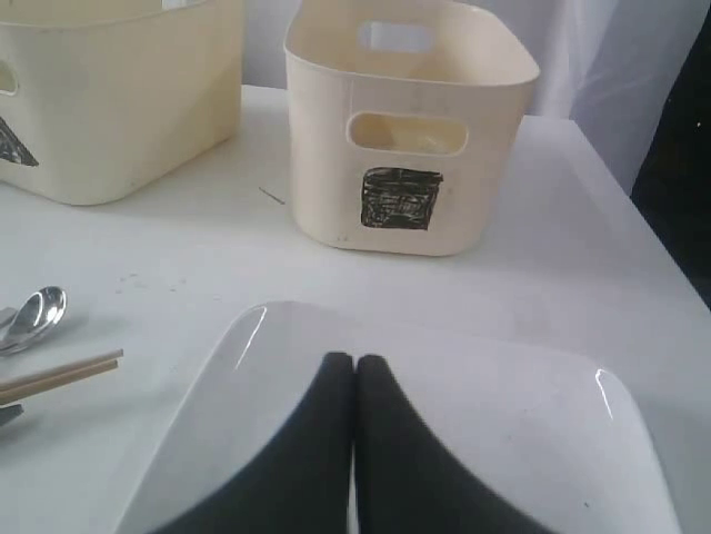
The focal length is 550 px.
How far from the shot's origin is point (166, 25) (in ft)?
1.475

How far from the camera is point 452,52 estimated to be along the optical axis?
57.8 centimetres

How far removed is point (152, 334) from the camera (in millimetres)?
366

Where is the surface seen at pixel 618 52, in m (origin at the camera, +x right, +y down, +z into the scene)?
(0.353, -0.258, 0.740)

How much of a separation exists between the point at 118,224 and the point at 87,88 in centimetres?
11.6

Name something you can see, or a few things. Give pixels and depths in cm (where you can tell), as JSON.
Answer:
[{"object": "square bin", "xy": [406, 124]}, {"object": "spoon bowl", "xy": [36, 315], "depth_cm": 36.1}, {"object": "plate", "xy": [478, 413], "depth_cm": 32.5}]

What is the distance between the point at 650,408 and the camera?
0.340 m

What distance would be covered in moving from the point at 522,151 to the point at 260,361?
448 mm

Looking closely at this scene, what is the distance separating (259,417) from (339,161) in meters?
0.177

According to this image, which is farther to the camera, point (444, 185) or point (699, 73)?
point (699, 73)

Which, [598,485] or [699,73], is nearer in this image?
[598,485]

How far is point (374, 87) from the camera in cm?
33.5

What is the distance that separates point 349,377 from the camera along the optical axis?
0.335ft

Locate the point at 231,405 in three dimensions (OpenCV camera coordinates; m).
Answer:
(-0.071, 0.092, 0.318)

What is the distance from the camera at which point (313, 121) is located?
1.203 feet

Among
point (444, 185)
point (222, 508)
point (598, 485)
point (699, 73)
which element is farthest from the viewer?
point (699, 73)

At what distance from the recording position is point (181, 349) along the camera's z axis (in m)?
0.355

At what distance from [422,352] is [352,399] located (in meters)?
0.276
